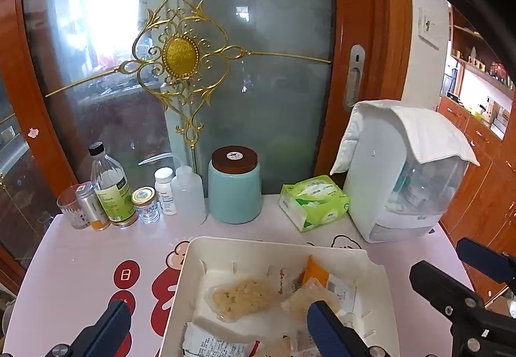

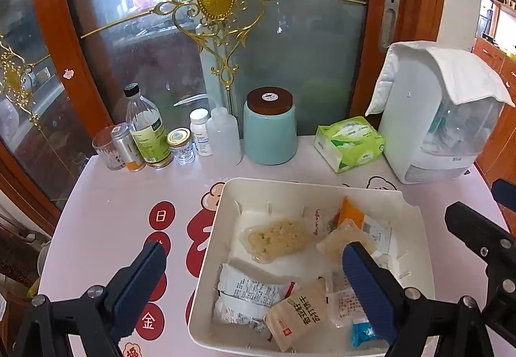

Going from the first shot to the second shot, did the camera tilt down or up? down
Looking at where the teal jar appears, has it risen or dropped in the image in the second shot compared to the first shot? risen
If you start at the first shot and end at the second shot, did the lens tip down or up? down
